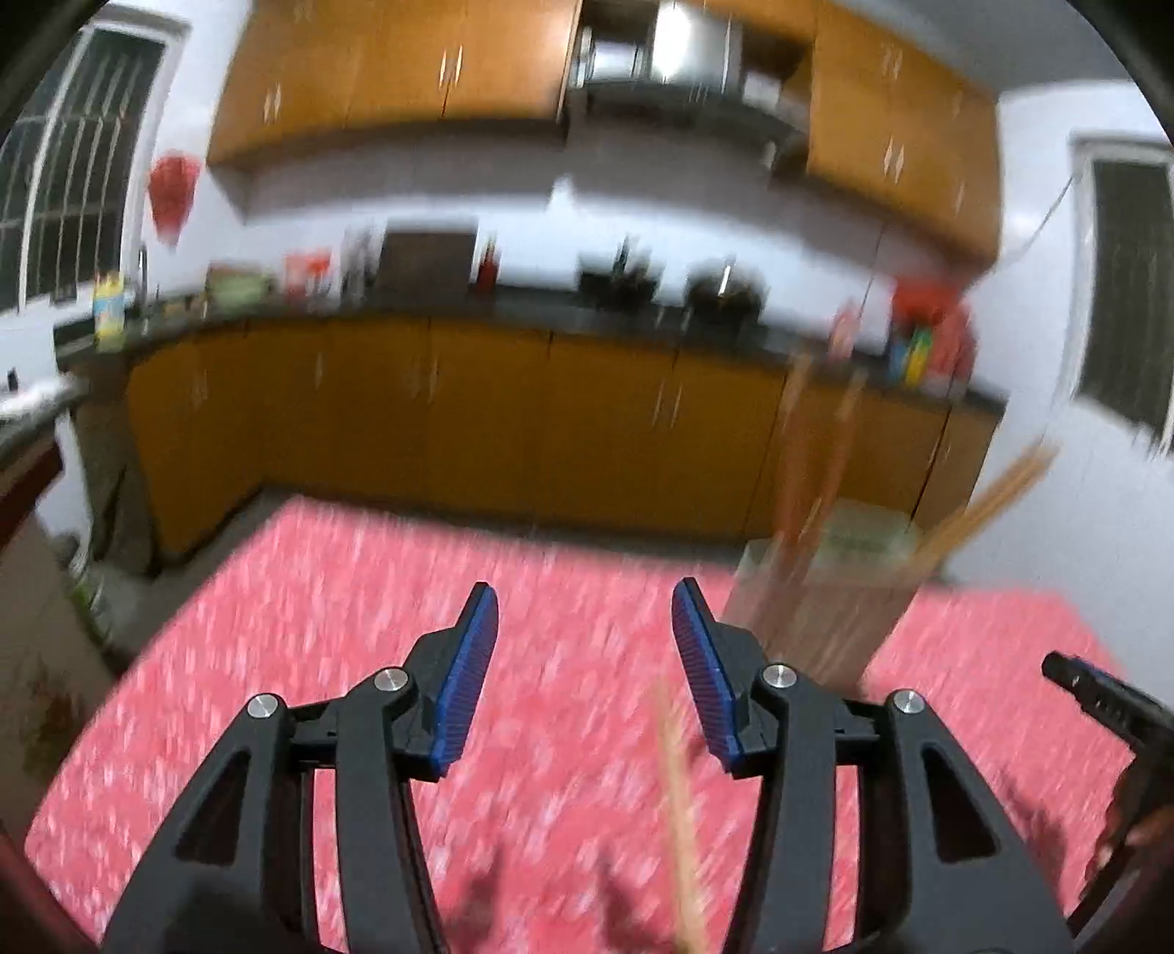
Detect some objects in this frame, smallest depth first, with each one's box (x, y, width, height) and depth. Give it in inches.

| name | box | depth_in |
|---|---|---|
| brown wooden cabinet | [320, 316, 108, 185] | 53.5 |
| brown wooden cabinet | [423, 323, 126, 194] | 53.6 |
| brown wooden cabinet | [536, 338, 138, 190] | 54.5 |
| brown wooden cabinet | [646, 355, 138, 184] | 55.1 |
| brown wooden cabinet | [252, 325, 83, 164] | 55.6 |
| brown wooden cabinet | [746, 385, 201, 153] | 56.3 |
| brown wooden cabinet | [914, 407, 85, 124] | 57.2 |

